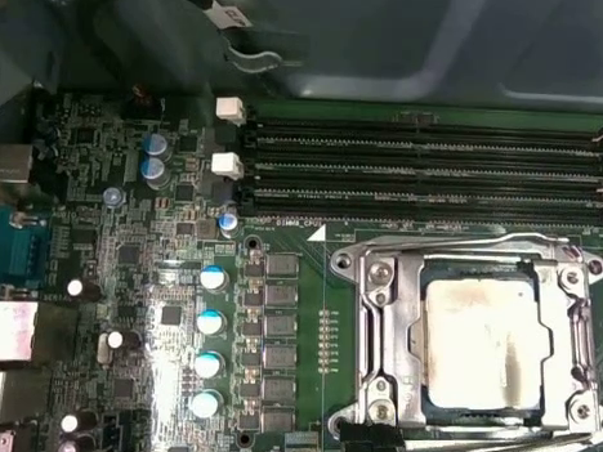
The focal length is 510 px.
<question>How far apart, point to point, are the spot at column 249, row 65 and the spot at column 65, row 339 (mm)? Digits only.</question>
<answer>111</answer>
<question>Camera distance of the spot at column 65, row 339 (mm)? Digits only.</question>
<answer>169</answer>
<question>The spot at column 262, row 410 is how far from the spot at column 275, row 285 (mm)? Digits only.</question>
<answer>42</answer>
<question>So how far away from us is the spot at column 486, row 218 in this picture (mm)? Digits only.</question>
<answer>186</answer>
